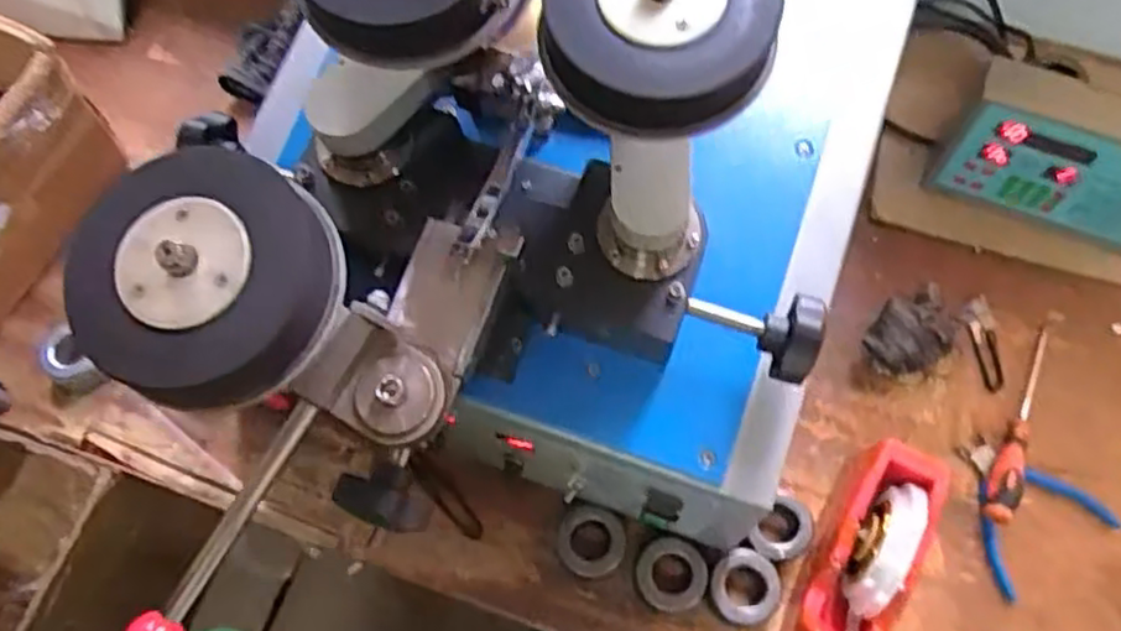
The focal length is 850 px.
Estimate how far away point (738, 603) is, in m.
0.72
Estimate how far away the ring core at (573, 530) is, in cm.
75.7
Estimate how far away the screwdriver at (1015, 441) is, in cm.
81.2
